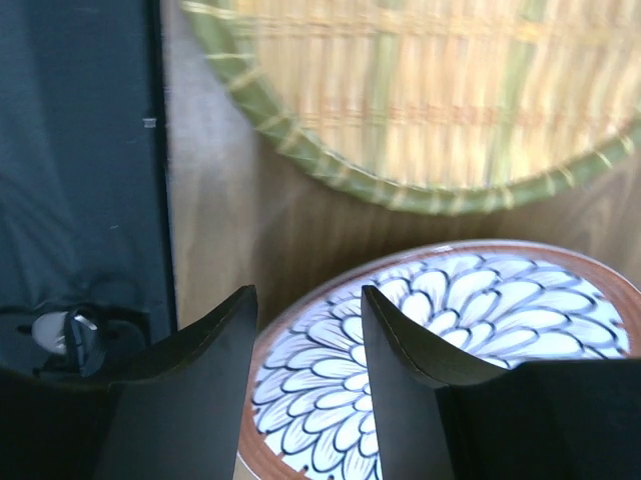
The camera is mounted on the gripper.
Input: From the camera, how far is the spot at column 553, row 419 (cm)?
Output: 3.1cm
Input: From the camera, how far is the spot at column 535, row 193?
[A] 14.2cm
[B] 22.1cm
Output: [A]
Input: Quick check: how far is the spot at column 575, row 193 from the spot at column 553, row 419?
[A] 36.3cm
[B] 16.9cm
[C] 24.8cm
Output: [B]
Input: Checking: how far is the spot at column 535, row 193 from the spot at column 216, row 443?
[A] 19.7cm
[B] 13.1cm
[C] 29.5cm
Output: [B]
Input: Does the gap between the lens and the spot at column 449, row 331 exceed 14cm?
[A] Yes
[B] No
Output: [A]
